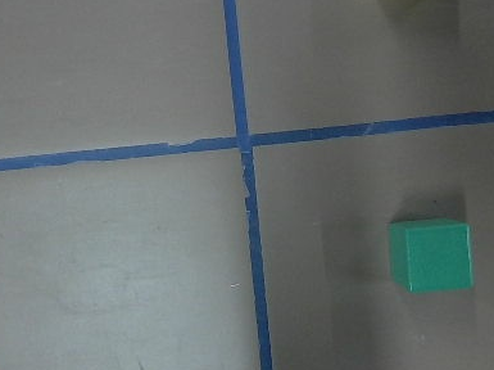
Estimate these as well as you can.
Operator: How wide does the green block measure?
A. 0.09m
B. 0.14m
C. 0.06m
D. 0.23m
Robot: C
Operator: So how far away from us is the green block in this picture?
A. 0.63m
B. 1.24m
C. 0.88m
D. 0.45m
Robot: D
